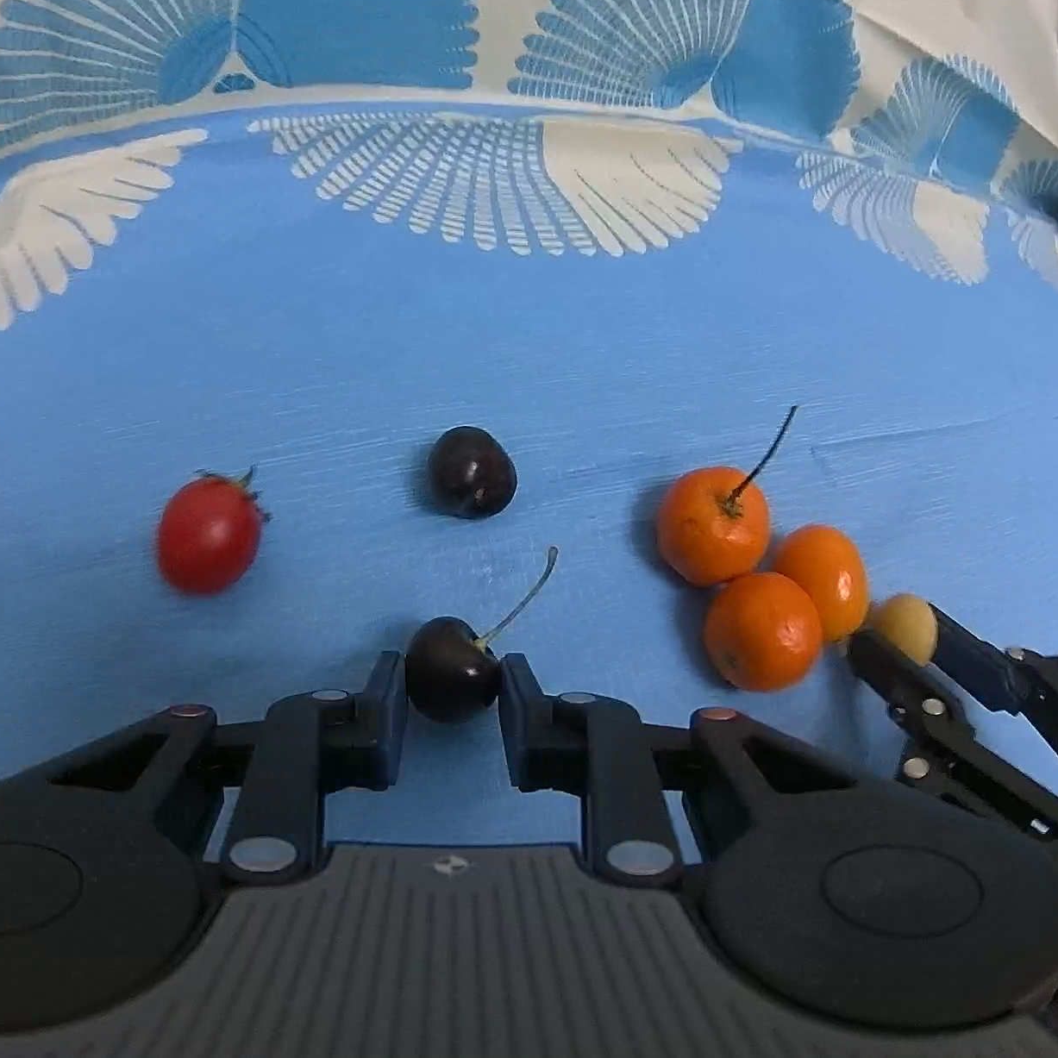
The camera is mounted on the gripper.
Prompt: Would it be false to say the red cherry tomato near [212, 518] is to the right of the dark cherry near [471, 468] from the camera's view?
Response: yes

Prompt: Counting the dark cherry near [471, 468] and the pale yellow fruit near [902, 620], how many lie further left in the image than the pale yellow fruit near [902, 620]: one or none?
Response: one

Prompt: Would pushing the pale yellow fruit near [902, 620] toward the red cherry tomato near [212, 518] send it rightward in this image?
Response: no

